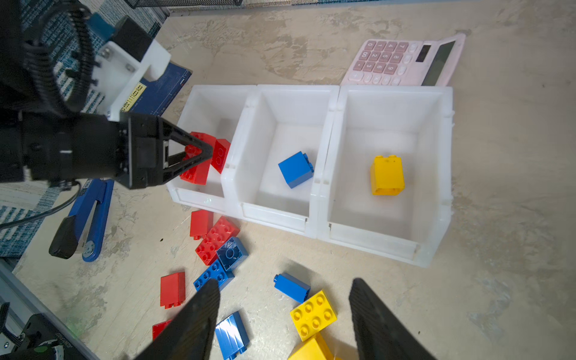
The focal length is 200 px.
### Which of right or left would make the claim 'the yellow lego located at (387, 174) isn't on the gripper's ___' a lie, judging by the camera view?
right

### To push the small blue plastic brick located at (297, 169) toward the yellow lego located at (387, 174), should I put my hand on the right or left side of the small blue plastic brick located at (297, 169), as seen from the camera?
left

